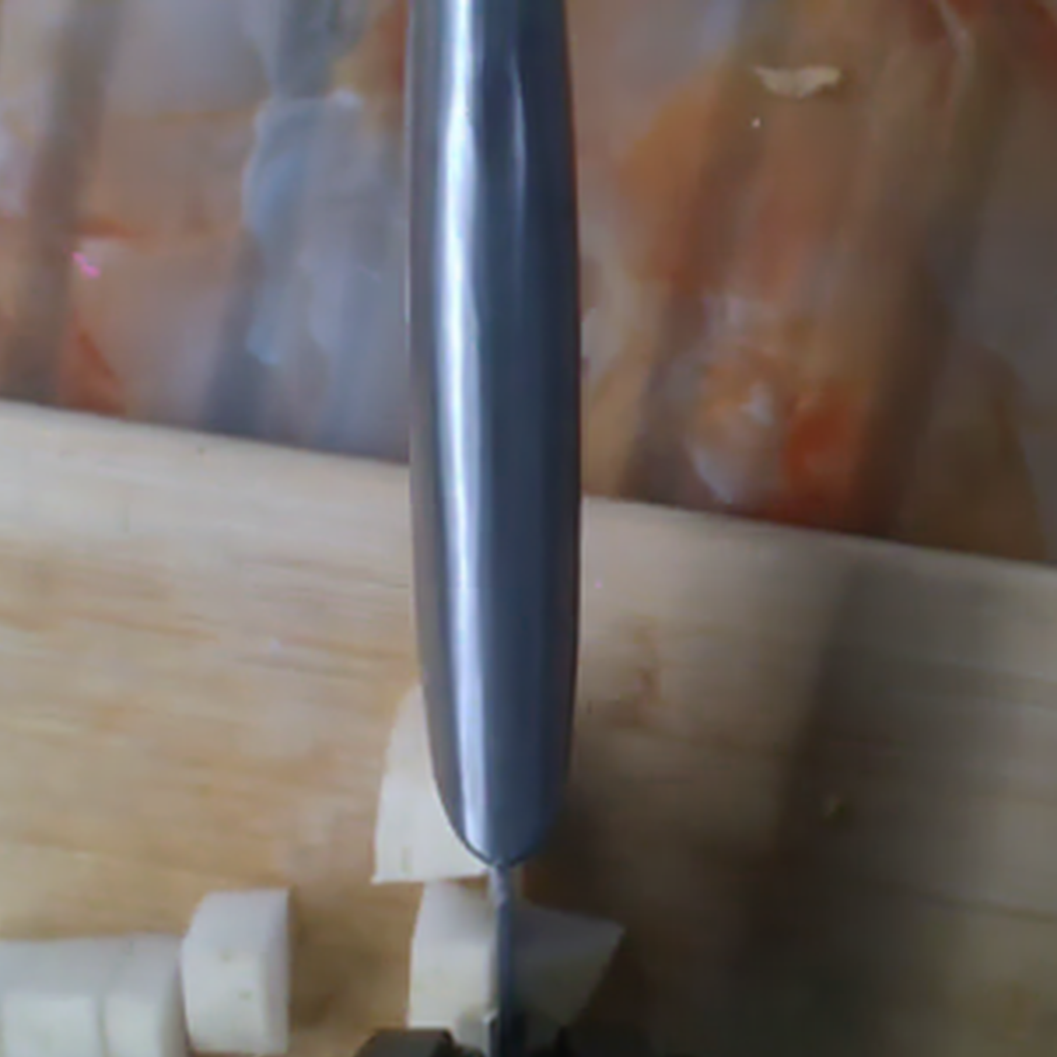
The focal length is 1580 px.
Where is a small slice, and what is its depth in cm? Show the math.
Pixel: (236, 932)
Opposite edges: (236, 894), (236, 1051)
Size in pixels = 1051 - 894 = 157 px
Physical size ≈ 2.6 cm
Distance = focal length × physical size / size in pixels = 1580 × 2.6 / 157 = 26.2 cm
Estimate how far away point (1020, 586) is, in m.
0.264
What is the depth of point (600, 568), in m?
0.272
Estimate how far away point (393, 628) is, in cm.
27.7
